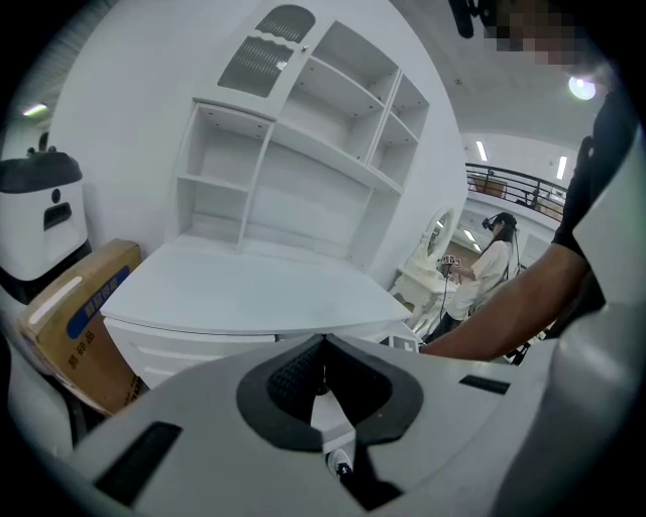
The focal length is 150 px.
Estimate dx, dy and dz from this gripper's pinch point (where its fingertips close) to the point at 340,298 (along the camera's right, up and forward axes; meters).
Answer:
(0.060, -0.091, 0.427)

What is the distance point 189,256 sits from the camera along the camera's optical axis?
15.87 inches

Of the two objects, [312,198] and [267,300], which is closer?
[267,300]

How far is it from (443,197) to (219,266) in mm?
1916

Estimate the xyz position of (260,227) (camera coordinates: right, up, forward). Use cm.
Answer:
(-31.7, 16.0, 75.7)

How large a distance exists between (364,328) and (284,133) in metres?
0.794

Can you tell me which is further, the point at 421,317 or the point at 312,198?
the point at 421,317

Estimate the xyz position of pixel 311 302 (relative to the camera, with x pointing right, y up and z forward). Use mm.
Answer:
(-32, -134, 454)

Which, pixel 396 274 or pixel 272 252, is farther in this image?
pixel 396 274

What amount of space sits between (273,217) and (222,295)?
524 mm

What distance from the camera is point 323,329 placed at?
1.235ft

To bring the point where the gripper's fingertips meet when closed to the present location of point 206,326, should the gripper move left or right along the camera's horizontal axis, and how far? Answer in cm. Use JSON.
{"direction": "left", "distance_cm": 23.3}

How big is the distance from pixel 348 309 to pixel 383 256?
2.881 feet

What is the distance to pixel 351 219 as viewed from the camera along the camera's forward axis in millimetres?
956

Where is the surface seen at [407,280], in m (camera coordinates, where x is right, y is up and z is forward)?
(0.815, -0.209, 1.339)

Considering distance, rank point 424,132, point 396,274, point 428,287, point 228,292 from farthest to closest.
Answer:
point 396,274, point 428,287, point 424,132, point 228,292

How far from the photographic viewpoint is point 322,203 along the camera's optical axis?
835mm

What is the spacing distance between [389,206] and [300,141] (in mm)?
576

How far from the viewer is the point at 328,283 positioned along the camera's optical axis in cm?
61.7

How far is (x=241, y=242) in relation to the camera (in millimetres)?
544

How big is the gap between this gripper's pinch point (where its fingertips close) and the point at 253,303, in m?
0.311

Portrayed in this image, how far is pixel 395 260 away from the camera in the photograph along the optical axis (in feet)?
4.394

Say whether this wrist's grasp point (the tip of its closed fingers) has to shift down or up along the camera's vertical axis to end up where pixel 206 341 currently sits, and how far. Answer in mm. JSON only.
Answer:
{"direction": "down", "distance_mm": 109}

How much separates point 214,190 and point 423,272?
186.2cm

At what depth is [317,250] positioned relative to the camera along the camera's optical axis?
37.48 inches

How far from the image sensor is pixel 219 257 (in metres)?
0.473

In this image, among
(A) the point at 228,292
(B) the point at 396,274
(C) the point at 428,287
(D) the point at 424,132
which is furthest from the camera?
(B) the point at 396,274
